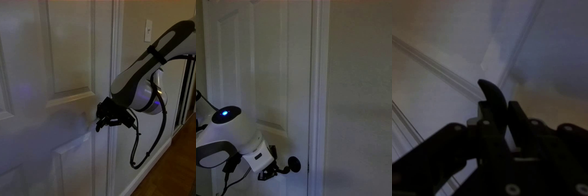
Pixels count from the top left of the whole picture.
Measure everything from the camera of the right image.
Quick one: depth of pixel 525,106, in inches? 8.8 inches
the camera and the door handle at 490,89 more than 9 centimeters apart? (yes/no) yes
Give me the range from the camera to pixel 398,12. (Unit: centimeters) 45.5 centimeters
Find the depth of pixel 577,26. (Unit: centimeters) 20.1 centimeters
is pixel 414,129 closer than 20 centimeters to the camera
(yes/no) no
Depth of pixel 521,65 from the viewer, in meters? 0.232 meters
